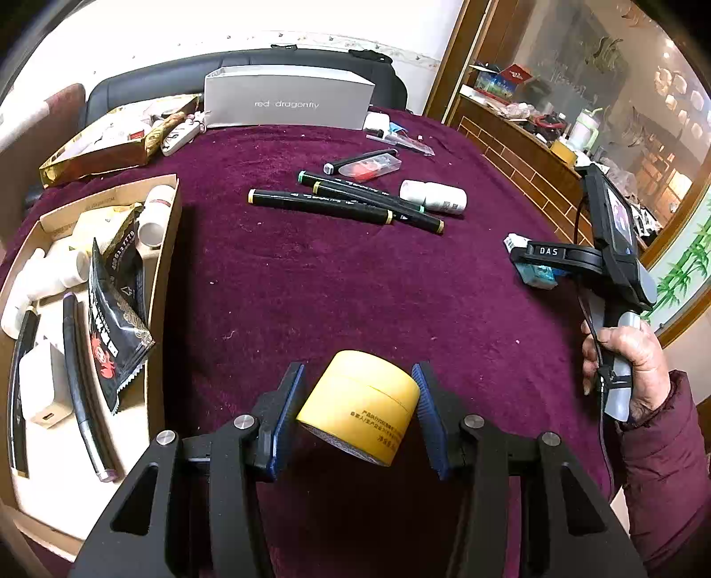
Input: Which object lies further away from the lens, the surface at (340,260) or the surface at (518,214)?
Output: the surface at (518,214)
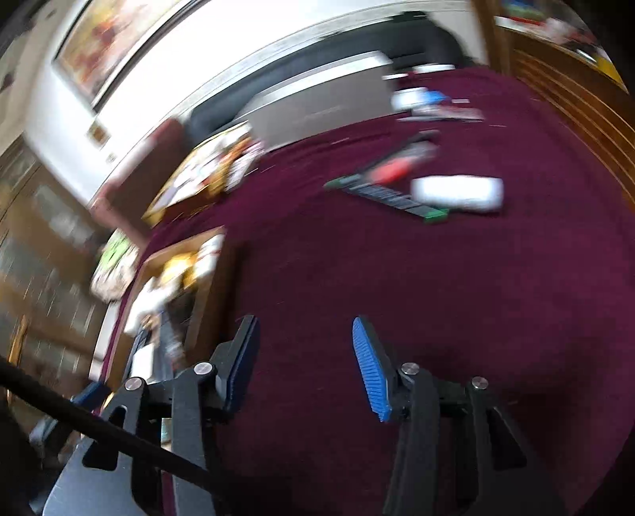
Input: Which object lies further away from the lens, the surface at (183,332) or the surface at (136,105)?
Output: the surface at (136,105)
